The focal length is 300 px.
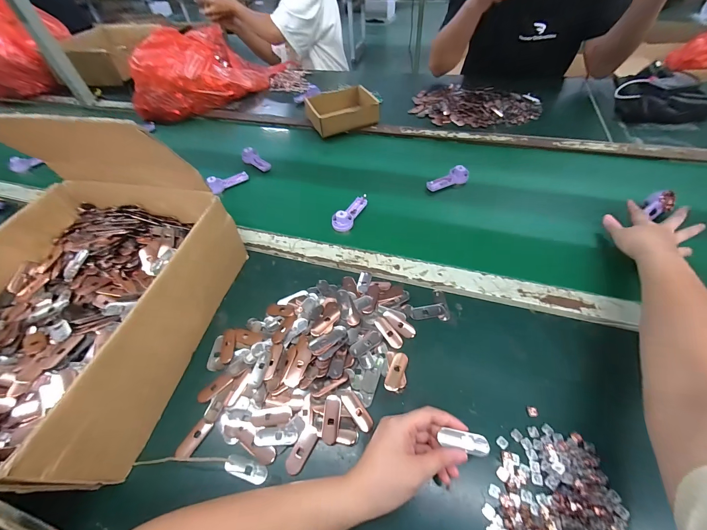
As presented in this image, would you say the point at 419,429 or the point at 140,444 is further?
the point at 140,444

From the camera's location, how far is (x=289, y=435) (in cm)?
34.9

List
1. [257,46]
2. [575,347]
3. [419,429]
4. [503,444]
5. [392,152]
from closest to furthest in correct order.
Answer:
[419,429]
[503,444]
[575,347]
[392,152]
[257,46]

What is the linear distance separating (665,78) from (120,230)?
1.210 m

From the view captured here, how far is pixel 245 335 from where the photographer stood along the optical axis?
430 mm

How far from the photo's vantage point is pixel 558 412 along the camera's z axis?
0.349m

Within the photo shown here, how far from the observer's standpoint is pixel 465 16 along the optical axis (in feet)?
2.313

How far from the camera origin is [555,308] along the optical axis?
0.427 m

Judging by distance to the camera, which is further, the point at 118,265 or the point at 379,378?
the point at 118,265

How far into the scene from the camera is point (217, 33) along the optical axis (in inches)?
40.08

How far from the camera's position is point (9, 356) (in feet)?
1.136

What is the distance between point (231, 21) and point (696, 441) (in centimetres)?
155.8

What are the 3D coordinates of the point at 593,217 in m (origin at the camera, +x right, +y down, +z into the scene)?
(0.421, -0.083, 0.525)

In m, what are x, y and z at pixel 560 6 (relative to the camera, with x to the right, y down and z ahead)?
(0.564, -0.704, 0.815)

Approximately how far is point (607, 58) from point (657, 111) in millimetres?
197

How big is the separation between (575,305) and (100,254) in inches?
27.22

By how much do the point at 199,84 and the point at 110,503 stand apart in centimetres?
95.3

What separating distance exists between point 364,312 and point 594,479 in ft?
0.998

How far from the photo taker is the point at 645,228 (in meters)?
0.446

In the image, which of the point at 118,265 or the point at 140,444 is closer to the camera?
the point at 140,444

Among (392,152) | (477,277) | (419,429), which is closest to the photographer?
(419,429)

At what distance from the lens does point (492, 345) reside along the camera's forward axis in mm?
407

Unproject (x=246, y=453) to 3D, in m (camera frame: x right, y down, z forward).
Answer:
(-0.123, 0.216, 0.343)
